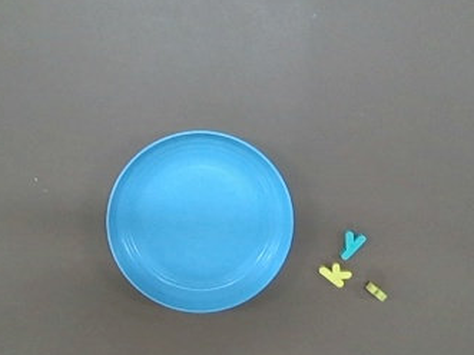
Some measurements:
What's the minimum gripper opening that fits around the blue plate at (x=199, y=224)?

Looks like 0.199m.

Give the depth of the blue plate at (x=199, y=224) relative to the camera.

About 0.608m from the camera.

